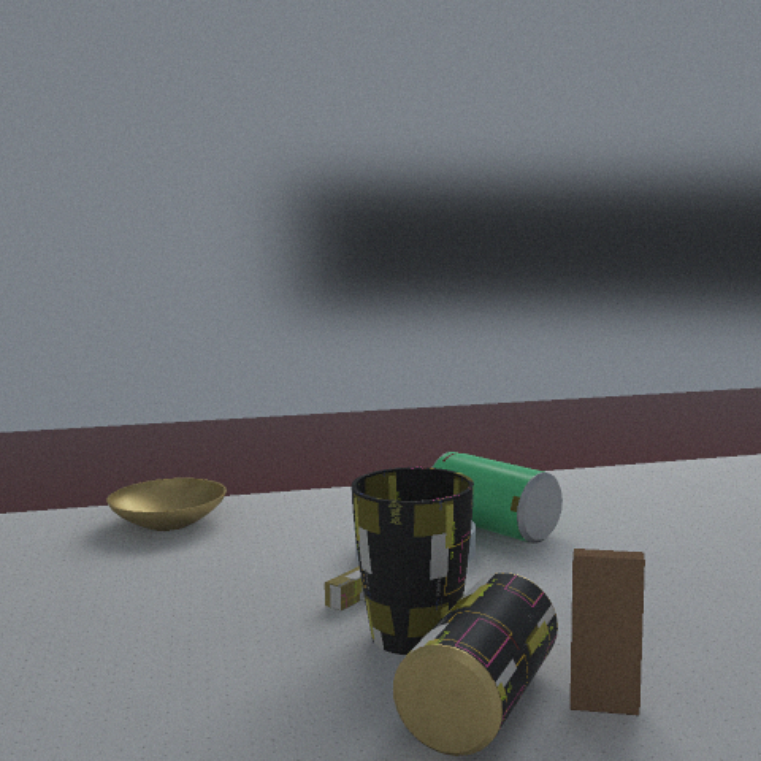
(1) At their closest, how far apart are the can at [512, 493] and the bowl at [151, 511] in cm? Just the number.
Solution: 19.7
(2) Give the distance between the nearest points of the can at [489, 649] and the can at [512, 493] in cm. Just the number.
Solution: 20.6
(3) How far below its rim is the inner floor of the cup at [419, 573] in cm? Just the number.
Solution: 10.8
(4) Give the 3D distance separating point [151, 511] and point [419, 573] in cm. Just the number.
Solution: 42.0
